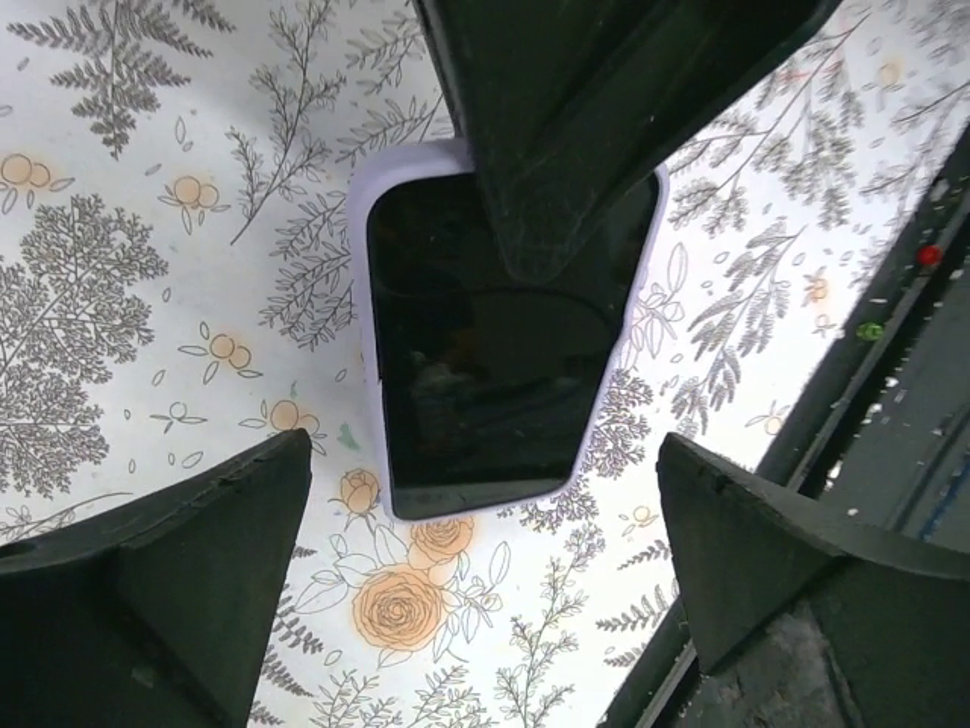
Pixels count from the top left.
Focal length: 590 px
1. how far forward must the claw go to be level with the phone
A: 0.7 cm
B: 2.7 cm
C: 1.3 cm
D: 5.3 cm
B: 2.7 cm
2. remaining gripper advance to the lilac case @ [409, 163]?
A: 2.6 cm
B: 3.8 cm
A: 2.6 cm
3. Should the jaws be shifted right to match up with the lilac case?
A: No
B: Yes
A: No
